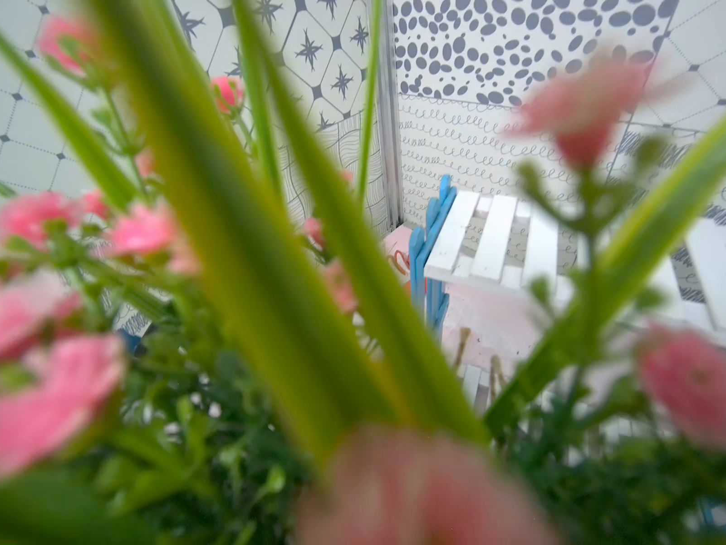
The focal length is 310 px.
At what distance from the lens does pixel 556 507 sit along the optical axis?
6.8 cm

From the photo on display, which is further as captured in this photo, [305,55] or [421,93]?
[421,93]

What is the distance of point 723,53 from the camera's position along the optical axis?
29.8 centimetres

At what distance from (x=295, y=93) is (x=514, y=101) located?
33.8 cm

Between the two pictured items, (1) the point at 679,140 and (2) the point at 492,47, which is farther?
(2) the point at 492,47

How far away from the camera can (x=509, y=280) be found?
20.0 centimetres

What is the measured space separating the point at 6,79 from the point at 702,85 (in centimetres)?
68.9

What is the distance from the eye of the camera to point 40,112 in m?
0.30

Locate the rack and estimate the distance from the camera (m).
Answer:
(492, 240), 0.225 m

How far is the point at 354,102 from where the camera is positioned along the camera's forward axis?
1.874 ft

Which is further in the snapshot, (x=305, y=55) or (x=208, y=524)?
(x=305, y=55)

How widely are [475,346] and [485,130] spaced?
1.090 feet

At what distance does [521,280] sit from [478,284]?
26 mm

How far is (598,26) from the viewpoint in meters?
0.35

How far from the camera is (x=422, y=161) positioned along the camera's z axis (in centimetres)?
63.6

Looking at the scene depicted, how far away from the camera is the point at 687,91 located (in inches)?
12.88

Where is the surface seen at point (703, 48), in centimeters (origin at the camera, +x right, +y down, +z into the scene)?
(34.6, -21.2, 30.5)

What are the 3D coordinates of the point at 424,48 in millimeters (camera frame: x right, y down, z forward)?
(105, -354, 511)
